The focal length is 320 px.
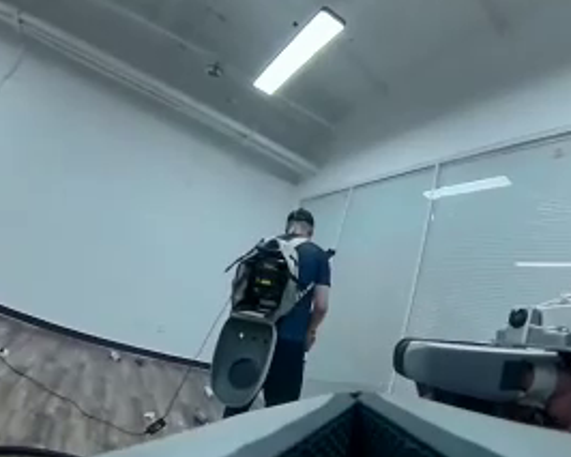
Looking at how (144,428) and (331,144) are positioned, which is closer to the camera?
(144,428)

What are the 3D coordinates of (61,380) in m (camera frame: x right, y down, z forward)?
(-1.644, 1.050, 2.033)

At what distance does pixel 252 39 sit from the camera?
3412 mm

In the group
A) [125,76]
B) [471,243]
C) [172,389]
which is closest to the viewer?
[471,243]

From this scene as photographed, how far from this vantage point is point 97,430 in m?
1.60

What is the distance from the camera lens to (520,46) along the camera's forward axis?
1892 mm

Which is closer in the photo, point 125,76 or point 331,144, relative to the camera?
point 125,76

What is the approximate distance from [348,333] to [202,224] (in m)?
2.23

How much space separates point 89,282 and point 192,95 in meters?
2.33

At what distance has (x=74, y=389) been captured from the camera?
199.2 cm

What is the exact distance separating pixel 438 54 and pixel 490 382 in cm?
334.9

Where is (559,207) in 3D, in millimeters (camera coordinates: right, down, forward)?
(1432, -133, 1342)

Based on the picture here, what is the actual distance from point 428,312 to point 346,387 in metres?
0.89

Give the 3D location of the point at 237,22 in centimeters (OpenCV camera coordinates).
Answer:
(-58.3, -222.5, 325.5)

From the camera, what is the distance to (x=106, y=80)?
3.43 meters

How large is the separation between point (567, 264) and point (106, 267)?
394.1 centimetres

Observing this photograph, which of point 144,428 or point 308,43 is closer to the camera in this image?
point 144,428

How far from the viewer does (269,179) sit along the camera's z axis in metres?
4.31

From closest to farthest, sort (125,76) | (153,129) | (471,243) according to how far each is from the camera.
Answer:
(471,243), (125,76), (153,129)

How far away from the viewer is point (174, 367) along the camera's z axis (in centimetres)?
339.0

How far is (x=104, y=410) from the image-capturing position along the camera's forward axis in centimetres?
186.2

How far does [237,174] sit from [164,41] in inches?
70.27

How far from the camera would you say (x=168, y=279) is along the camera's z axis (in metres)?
3.66
